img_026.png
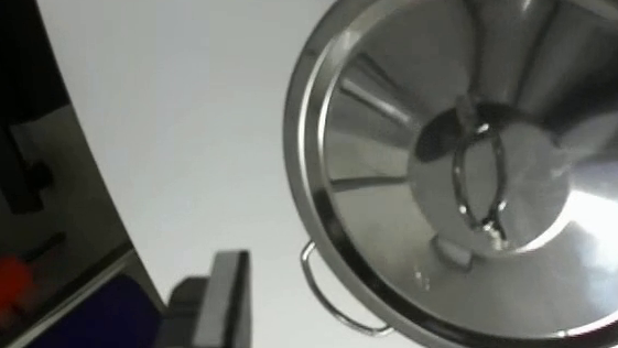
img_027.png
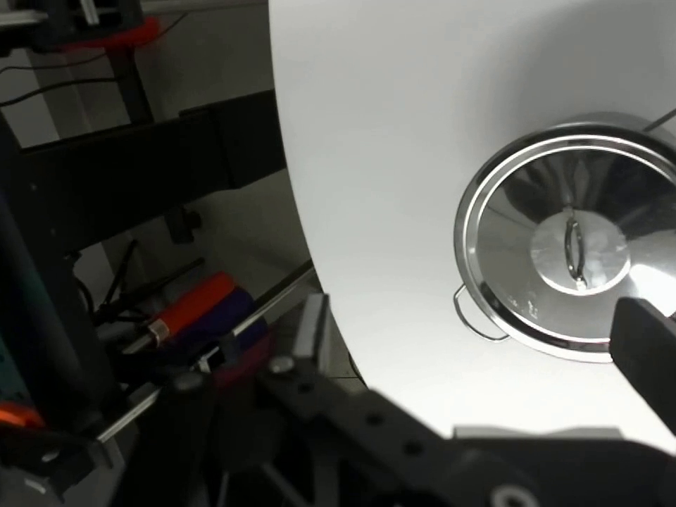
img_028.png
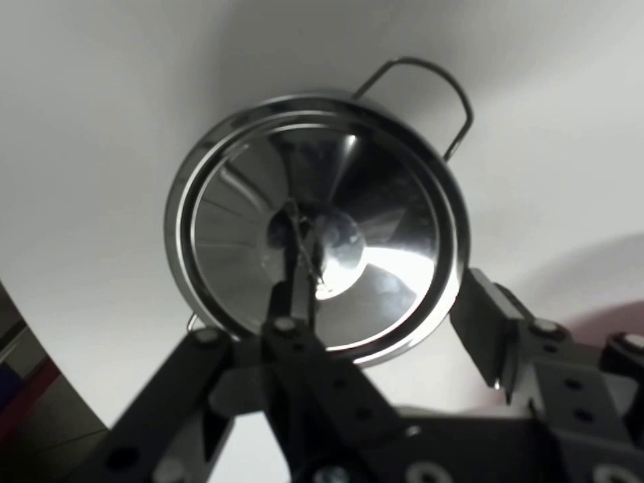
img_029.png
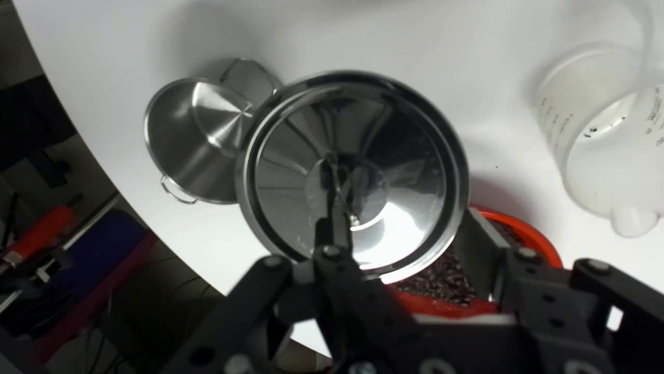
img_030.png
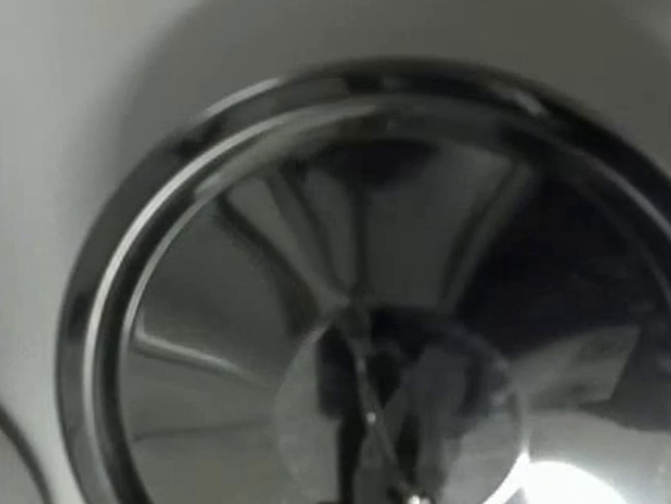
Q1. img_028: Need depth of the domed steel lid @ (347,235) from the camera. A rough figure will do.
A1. The domed steel lid @ (347,235) appears at a camera distance of 15 centimeters.

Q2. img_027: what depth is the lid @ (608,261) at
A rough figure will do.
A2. The lid @ (608,261) has a depth from the camera of 19 centimeters.

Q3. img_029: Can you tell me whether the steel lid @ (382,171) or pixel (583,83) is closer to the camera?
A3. Of the steel lid @ (382,171) and pixel (583,83), nearest the camera position is the steel lid @ (382,171).

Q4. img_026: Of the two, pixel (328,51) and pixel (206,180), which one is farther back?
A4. Of pixel (328,51) and pixel (206,180), the one sitting further away is pixel (206,180).

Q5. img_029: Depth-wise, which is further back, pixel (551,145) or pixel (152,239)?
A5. Of pixel (551,145) and pixel (152,239), the one sitting further away is pixel (152,239).

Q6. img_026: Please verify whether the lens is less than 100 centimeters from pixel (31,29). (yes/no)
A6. Yes.

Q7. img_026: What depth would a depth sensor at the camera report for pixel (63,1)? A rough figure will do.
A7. The distance from the camera to pixel (63,1) comes out to 30 centimeters.

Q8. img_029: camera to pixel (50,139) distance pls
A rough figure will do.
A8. Pixel (50,139) sits 49 centimeters from the camera.

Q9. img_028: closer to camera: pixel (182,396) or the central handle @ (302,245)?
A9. Pixel (182,396) and the central handle @ (302,245) differ in depth, and the closer of them is pixel (182,396).

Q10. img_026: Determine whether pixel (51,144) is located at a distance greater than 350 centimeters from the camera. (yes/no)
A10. No.

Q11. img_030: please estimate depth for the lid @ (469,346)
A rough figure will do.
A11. The lid @ (469,346) sits 15 centimeters from the camera.

